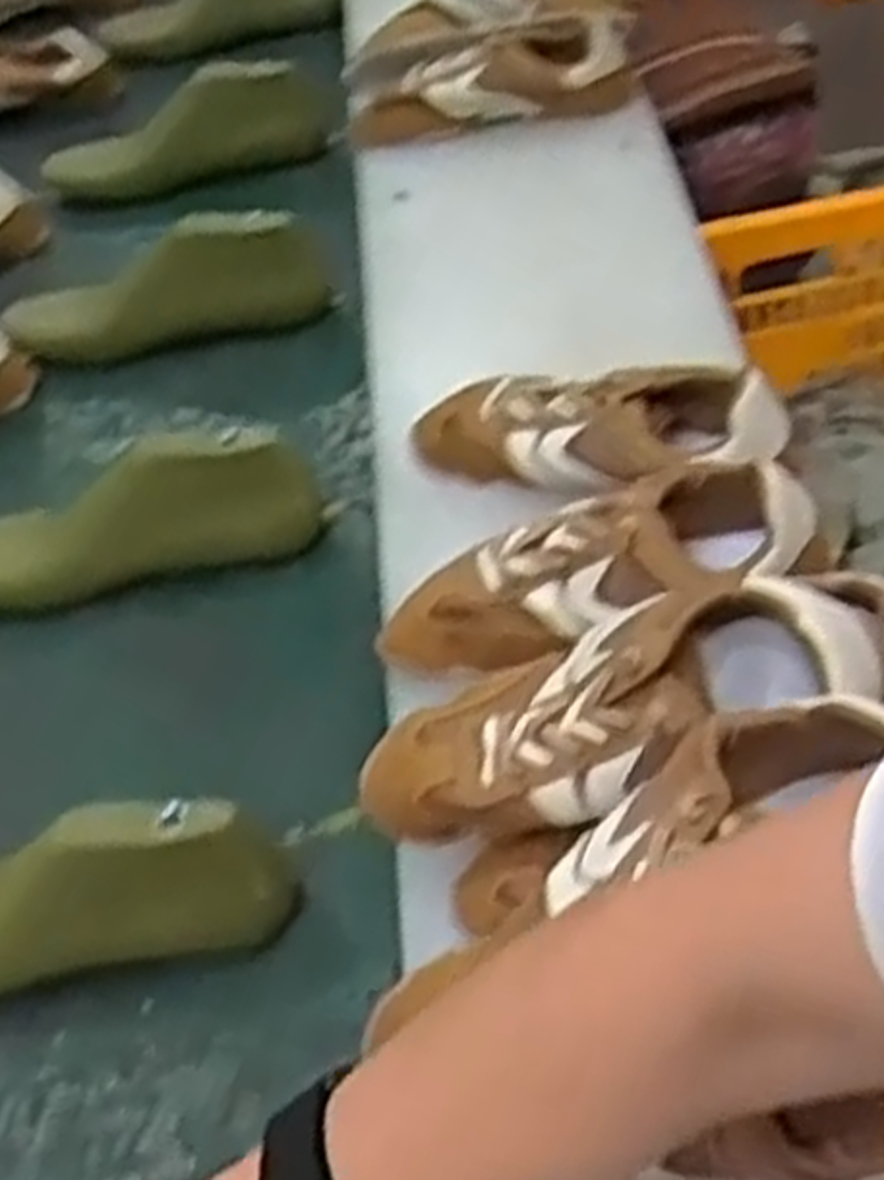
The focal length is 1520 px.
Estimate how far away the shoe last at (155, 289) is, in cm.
116.3
